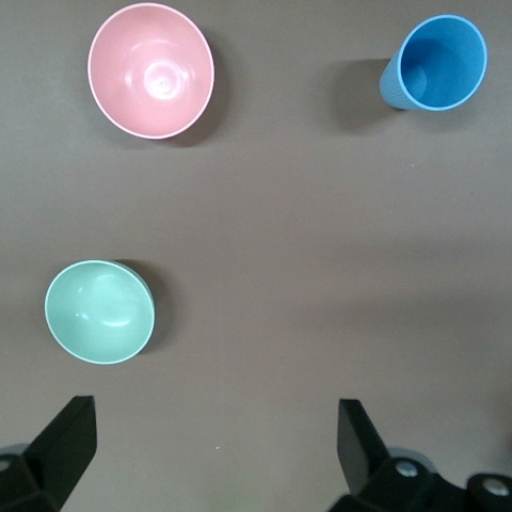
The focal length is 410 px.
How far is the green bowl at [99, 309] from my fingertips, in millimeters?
Something like 433 mm.
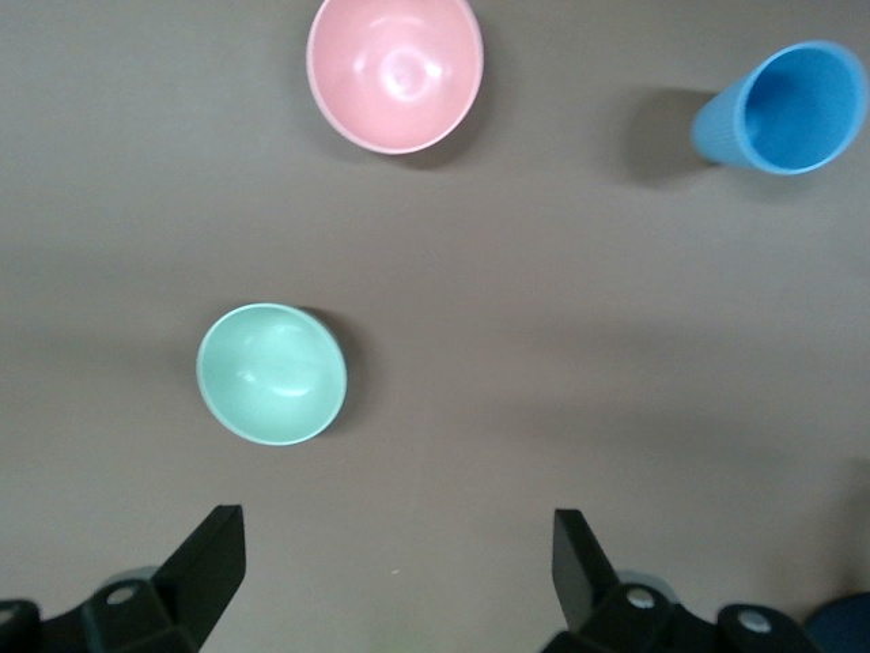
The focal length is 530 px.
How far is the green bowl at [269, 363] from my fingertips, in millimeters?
Something like 392 mm.
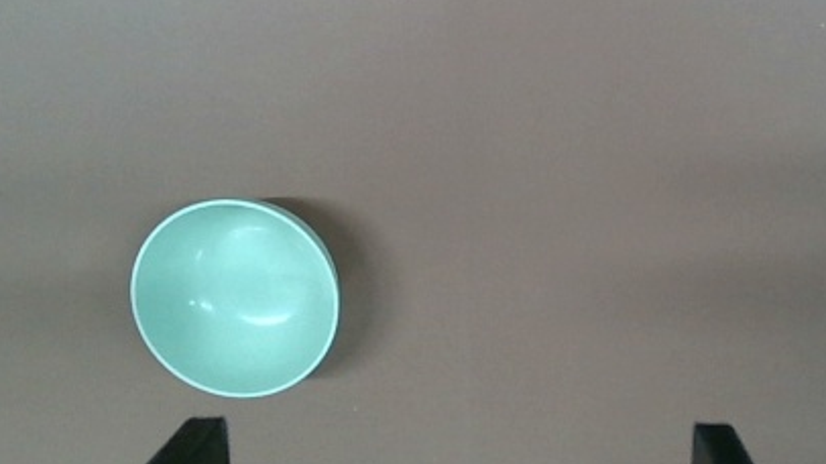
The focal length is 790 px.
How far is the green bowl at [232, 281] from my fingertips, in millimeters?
Something like 436 mm.
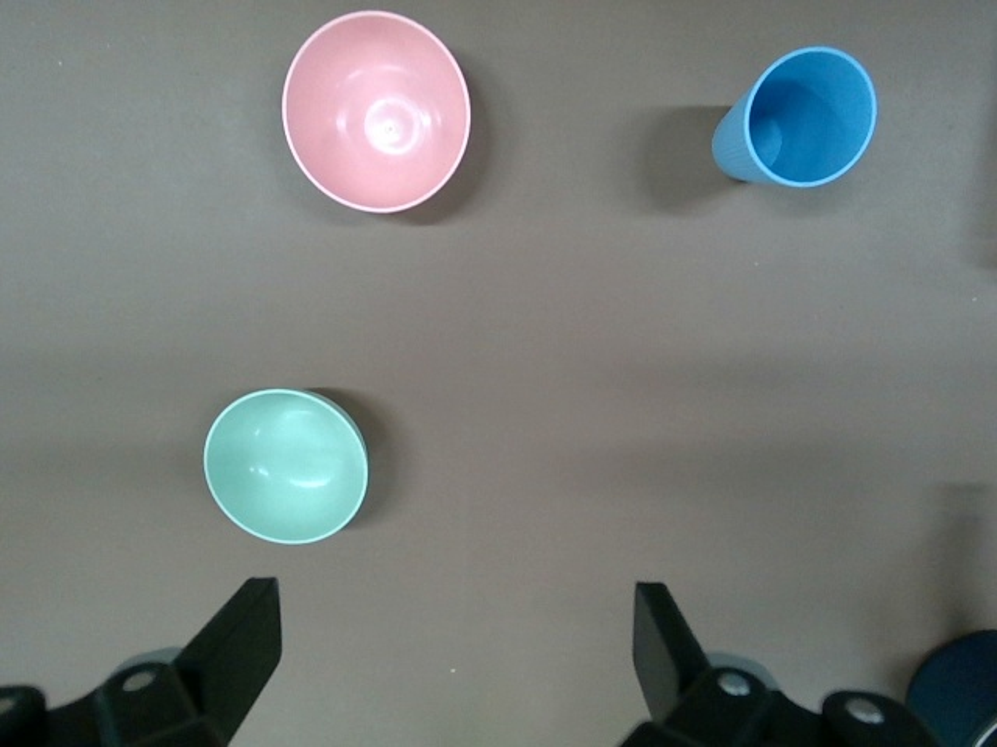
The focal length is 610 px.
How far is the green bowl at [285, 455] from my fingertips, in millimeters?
Something like 419 mm.
